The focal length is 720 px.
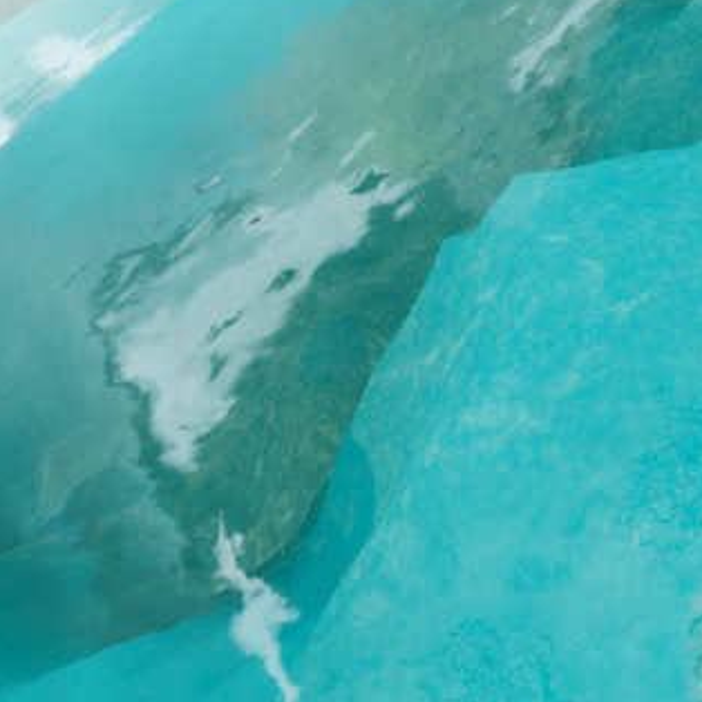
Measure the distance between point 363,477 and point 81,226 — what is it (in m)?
21.2

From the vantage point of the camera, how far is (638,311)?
19.9 ft

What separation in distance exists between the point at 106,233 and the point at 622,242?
23116 mm

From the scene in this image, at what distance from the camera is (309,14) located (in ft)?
86.7

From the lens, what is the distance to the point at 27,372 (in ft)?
95.6

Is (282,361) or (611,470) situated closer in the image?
(611,470)

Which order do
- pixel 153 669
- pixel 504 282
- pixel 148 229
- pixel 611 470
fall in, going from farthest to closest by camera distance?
1. pixel 148 229
2. pixel 153 669
3. pixel 504 282
4. pixel 611 470

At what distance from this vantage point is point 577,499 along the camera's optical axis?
17.2 ft

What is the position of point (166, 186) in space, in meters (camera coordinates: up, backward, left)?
(5.19, -25.94, 5.98)

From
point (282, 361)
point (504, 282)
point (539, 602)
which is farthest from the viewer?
point (282, 361)

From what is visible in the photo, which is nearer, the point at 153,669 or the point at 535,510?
the point at 535,510

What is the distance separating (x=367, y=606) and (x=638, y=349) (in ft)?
11.1

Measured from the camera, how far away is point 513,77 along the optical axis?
822 inches

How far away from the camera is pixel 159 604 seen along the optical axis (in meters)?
14.6

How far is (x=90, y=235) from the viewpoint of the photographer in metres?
27.2

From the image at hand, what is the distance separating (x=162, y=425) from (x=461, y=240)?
13.7 meters

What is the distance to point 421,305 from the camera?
10.4m

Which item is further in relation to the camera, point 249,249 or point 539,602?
point 249,249

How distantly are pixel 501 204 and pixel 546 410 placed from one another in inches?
146

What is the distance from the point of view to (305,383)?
14821mm

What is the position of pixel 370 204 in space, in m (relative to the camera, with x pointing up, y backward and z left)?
(4.43, -23.88, -0.73)

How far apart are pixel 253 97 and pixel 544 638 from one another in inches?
988

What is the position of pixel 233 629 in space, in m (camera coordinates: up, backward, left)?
(-3.75, -9.28, 1.56)
